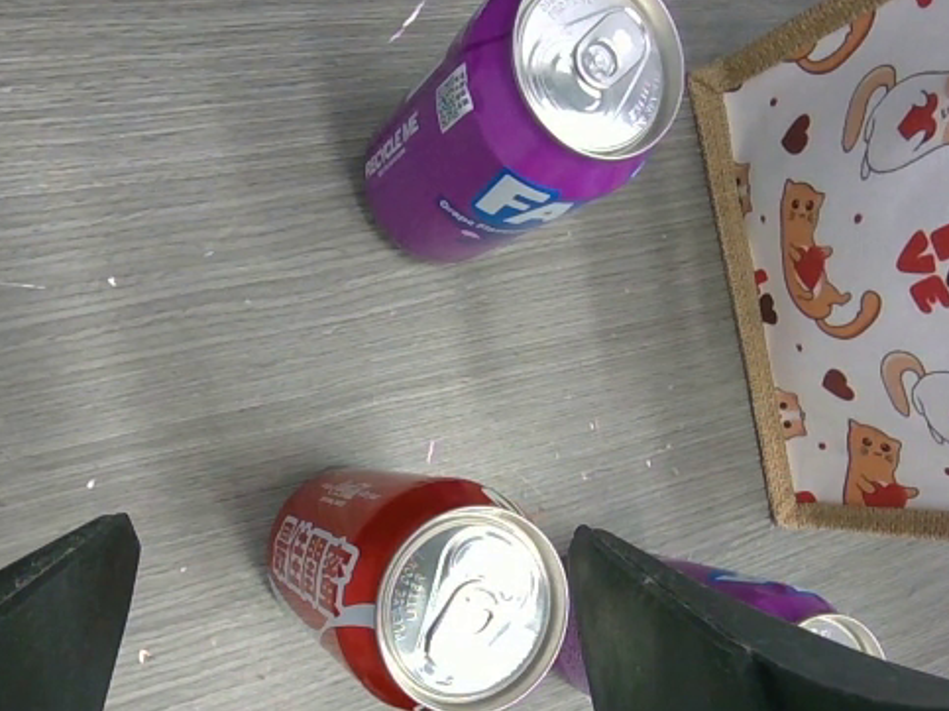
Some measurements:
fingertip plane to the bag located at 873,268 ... 15.3 cm
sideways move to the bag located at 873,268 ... 19.5 cm right
